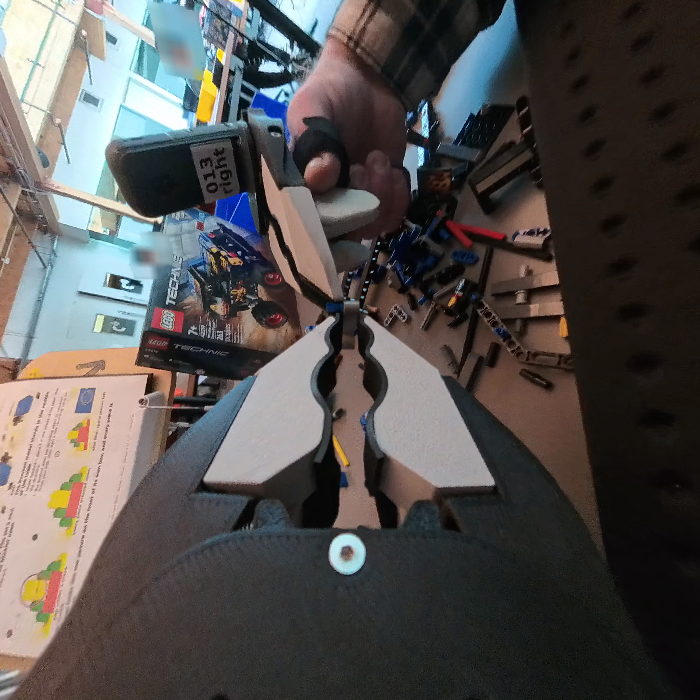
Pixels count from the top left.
**What's the camera depth reading for the printed sheet at (56, 492)? Tell me briefly.**
33.5 cm from the camera.

**What's the camera depth reading for the toy set box at (212, 303)? Tell me briefly.**
37.3 cm from the camera.

**What's the camera depth reading for the surface at (312, 162)? Tell me briefly.**
15.4 cm from the camera.

**What's the camera depth reading for the surface at (602, 244)? Tell me briefly.**
13.6 cm from the camera.

